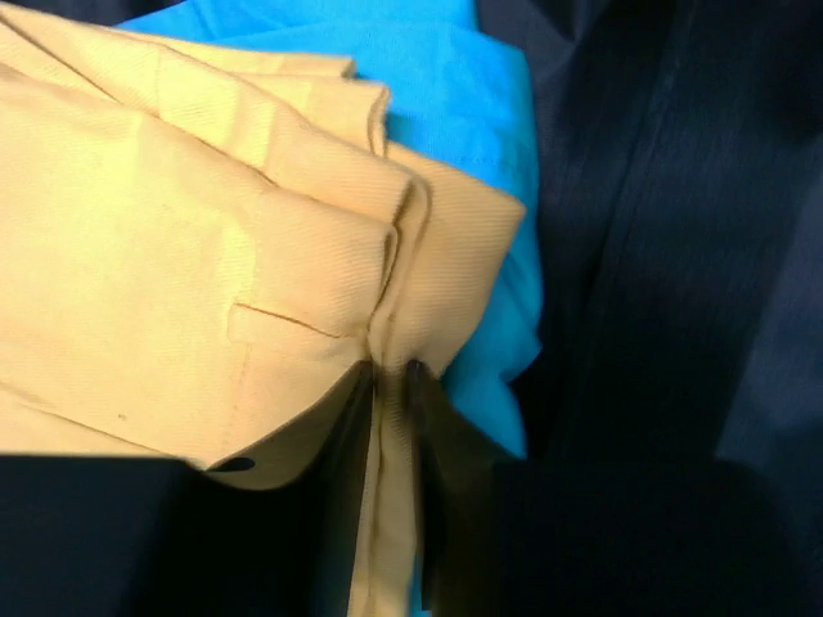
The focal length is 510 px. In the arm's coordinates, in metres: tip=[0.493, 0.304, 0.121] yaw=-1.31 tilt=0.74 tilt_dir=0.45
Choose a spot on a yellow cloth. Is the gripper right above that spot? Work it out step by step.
Yellow cloth: pixel (221, 237)
Where the gripper would land: (390, 372)
Gap right in the picture ≈ -0.057 m
Gap up in the picture ≈ 0.039 m
Picture right, in the arm's axes = (cos(yaw), sin(yaw)) = (cos(-1.31), sin(-1.31)) = (0.258, -0.966)
Picture up, in the arm's axes = (-sin(yaw), cos(yaw)) = (0.966, 0.258)
Move = gap right × picture right + gap up × picture up = -0.057 × (0.258, -0.966) + 0.039 × (0.966, 0.258) = (0.023, 0.065) m
Target = tip + move = (0.493, 0.304) + (0.023, 0.065) = (0.516, 0.369) m
Distance to move = √(0.023² + 0.065²) = 0.069 m
Lined up (within 0.02 m)? 0.069 ≥ 0.02, so no
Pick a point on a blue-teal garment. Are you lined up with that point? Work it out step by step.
Blue-teal garment: pixel (461, 90)
Where the gripper would land: (390, 372)
Gap right in the picture ≈ 0.017 m
Gap up in the picture ≈ 0.090 m
Picture right, in the arm's axes = (cos(yaw), sin(yaw)) = (cos(-1.31), sin(-1.31)) = (0.258, -0.966)
Picture up, in the arm's axes = (-sin(yaw), cos(yaw)) = (0.966, 0.258)
Move = gap right × picture right + gap up × picture up = 0.017 × (0.258, -0.966) + 0.090 × (0.966, 0.258) = (0.091, 0.007) m
Target = tip + move = (0.493, 0.304) + (0.091, 0.007) = (0.584, 0.311) m
Distance to move = √(0.091² + 0.007²) = 0.091 m
Lined up (within 0.02 m)? 0.091 ≥ 0.02, so no
